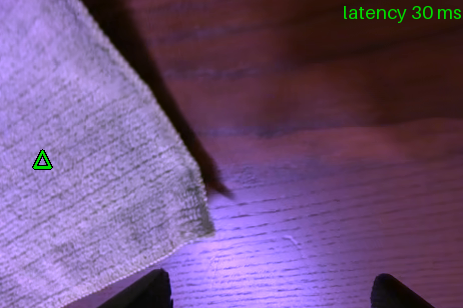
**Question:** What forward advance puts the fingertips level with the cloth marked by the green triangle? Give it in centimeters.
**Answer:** 6.5 centimetres.

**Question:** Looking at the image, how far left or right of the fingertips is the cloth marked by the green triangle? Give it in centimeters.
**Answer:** 10.4 centimetres to the left.

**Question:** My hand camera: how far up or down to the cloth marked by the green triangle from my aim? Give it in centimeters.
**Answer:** 1.8 centimetres up.

